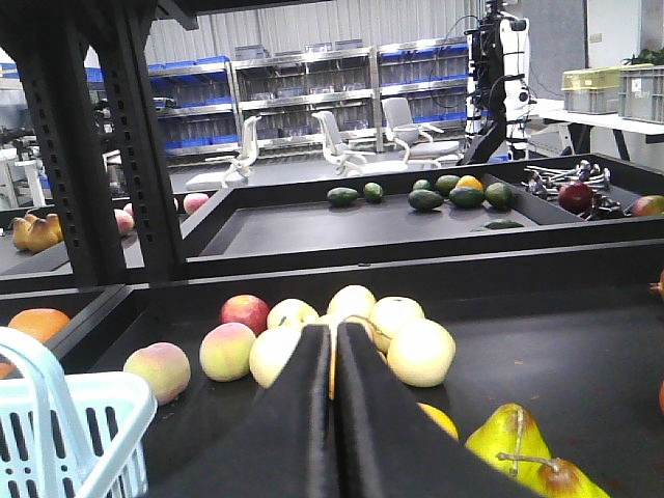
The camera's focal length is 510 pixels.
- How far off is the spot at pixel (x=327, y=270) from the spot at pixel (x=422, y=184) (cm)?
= 76.6
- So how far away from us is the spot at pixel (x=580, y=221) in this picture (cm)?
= 102.6
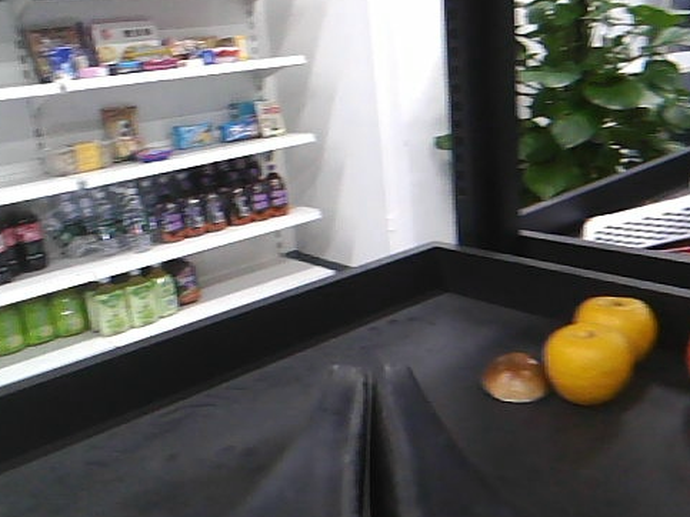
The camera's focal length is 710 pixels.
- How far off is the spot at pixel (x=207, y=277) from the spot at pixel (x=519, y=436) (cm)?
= 233.6
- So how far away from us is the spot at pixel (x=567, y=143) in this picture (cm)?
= 226.5
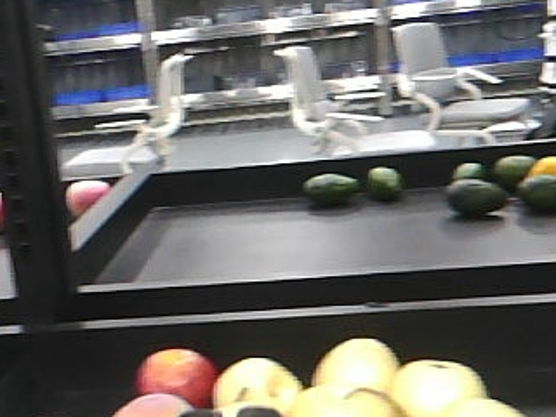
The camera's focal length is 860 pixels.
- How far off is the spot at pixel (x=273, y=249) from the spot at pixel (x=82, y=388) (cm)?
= 48.8
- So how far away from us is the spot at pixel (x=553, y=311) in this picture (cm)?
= 83.0
